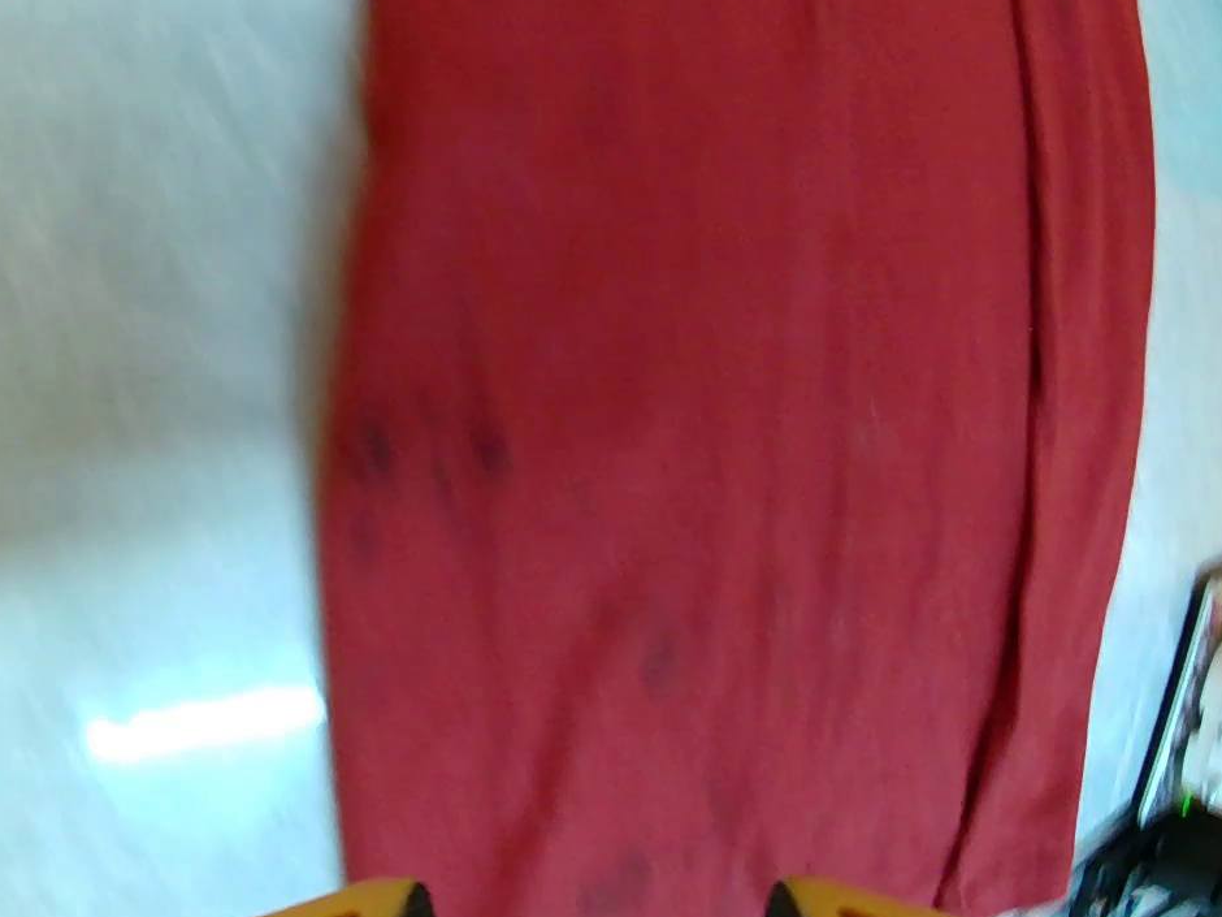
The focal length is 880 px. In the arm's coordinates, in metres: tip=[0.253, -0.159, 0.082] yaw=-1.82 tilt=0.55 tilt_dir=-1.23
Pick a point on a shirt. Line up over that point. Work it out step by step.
Shirt: pixel (732, 358)
Going straight down, the gripper lands at: (347, 648)
Offset right in the picture ≈ 0.086 m
Offset up in the picture ≈ 0.051 m
Picture right, in the arm's axes = (cos(yaw), sin(yaw)) = (cos(-1.82), sin(-1.82)) = (-0.247, -0.969)
Picture up, in the arm's axes = (-sin(yaw), cos(yaw)) = (0.969, -0.247)
Move = offset right · picture right + offset up · picture up = 0.086 · (-0.247, -0.969) + 0.051 · (0.969, -0.247) = (0.028, -0.096) m
Target = tip + move = (0.253, -0.159) + (0.028, -0.096) = (0.281, -0.255) m
Length of the move = √(0.028² + (-0.096)²) = 0.100 m
Lined up to begin with (within 0.02 m)? 0.100 ≥ 0.02, so no
